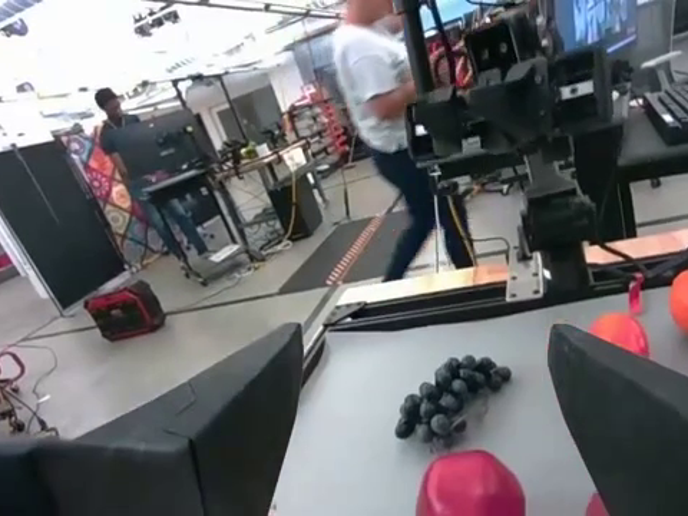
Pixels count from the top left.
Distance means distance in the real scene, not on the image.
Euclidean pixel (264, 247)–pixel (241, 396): 471 centimeters
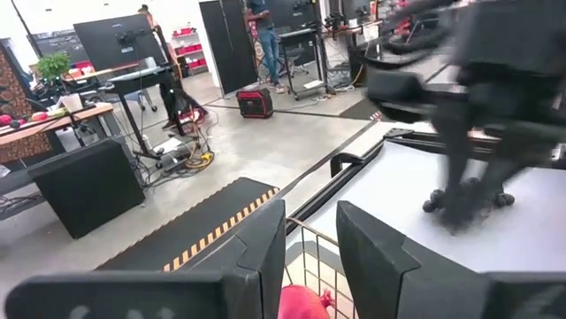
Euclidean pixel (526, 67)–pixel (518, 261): 34 centimeters
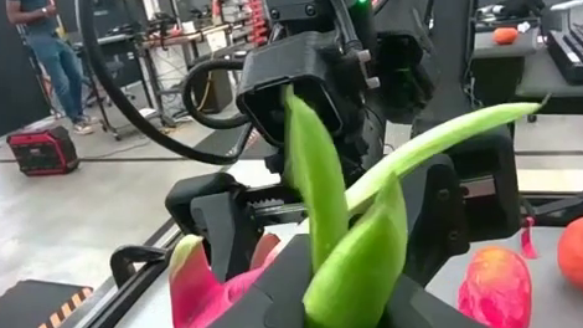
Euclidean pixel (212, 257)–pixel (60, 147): 358 centimeters
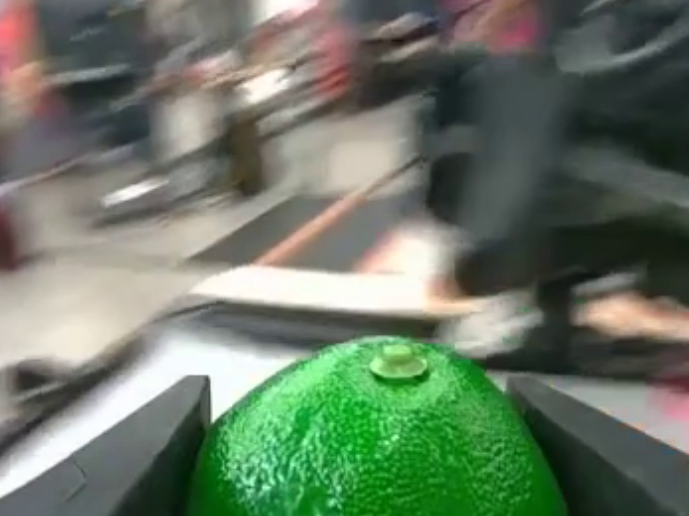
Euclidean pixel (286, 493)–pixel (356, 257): 317 centimeters
